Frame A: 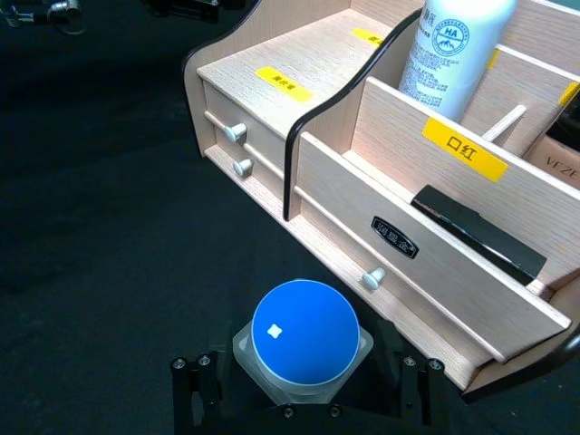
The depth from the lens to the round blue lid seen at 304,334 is 17.8 cm.
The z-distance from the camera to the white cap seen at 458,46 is 18.5 cm.
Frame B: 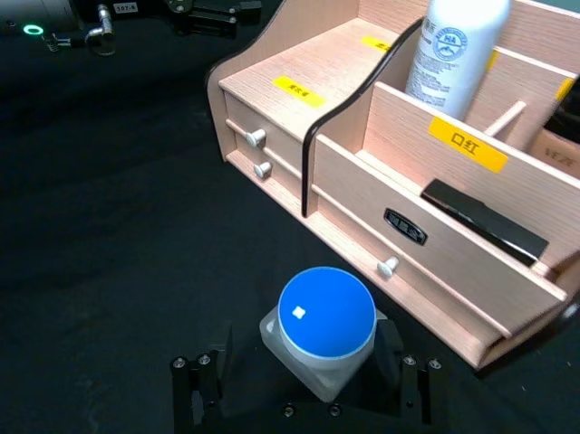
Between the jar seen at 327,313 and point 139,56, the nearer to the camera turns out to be the jar seen at 327,313.
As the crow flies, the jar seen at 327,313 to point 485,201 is 12.5 cm.
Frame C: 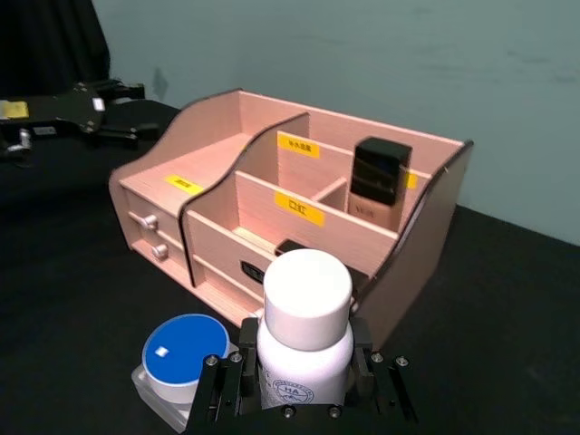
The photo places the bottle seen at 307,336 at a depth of 12.7 cm.
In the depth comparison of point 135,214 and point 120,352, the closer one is point 120,352.
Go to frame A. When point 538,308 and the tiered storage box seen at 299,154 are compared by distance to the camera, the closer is point 538,308.
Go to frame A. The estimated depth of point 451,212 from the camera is 21.1 cm.
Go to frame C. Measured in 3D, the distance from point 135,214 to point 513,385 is 36.5 cm.
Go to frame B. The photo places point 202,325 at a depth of 24.9 cm.
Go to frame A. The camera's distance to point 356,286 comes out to 24.7 cm.
